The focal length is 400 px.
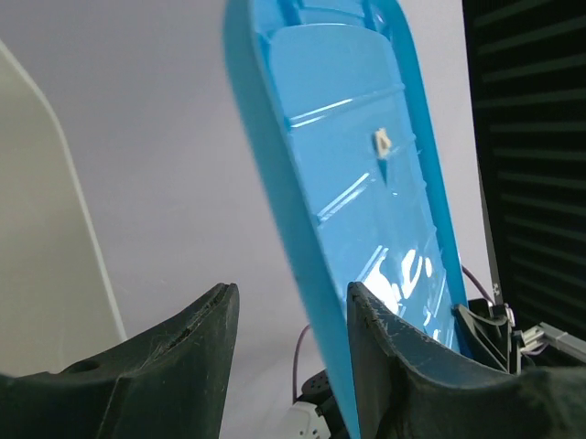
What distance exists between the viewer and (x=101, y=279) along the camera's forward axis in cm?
35.5

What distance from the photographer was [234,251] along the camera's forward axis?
729 millimetres

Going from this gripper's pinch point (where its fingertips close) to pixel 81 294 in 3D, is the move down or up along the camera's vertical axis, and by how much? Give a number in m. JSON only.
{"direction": "down", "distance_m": 0.040}

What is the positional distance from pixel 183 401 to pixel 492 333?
39.4 cm

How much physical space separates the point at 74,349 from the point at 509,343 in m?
0.41

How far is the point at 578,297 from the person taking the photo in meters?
2.25

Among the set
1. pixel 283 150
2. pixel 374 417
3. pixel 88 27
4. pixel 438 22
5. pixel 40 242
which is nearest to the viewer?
pixel 374 417

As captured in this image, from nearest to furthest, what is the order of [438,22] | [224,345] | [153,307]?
[224,345] < [153,307] < [438,22]

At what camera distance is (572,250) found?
2.15 metres

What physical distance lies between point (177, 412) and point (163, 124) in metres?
0.65

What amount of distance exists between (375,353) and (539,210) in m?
2.60

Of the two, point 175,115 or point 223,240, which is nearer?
point 175,115

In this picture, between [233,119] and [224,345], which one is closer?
[224,345]

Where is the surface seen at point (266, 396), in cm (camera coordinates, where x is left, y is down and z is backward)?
(5.1, 35.2, -78.1)

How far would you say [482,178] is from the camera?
8.392ft

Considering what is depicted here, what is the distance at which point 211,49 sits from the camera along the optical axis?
66.6 cm

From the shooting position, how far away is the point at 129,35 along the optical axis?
2.073ft

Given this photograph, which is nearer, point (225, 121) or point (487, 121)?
point (225, 121)

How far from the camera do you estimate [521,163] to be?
223.5cm

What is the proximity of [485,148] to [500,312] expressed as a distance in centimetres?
228.0

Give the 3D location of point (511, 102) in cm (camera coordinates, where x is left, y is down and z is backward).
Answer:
(-121.8, -65.1, -213.2)

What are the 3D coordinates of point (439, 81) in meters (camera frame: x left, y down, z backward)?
(-0.311, -0.292, -0.822)

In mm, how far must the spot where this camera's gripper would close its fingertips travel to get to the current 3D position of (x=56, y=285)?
291

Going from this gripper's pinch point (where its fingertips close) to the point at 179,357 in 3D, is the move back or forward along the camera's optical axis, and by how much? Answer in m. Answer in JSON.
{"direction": "back", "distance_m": 0.068}

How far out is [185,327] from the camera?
0.315 ft

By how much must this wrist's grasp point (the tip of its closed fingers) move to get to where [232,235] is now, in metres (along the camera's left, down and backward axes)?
(0.109, 0.004, -0.575)

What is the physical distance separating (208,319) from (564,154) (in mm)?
2383
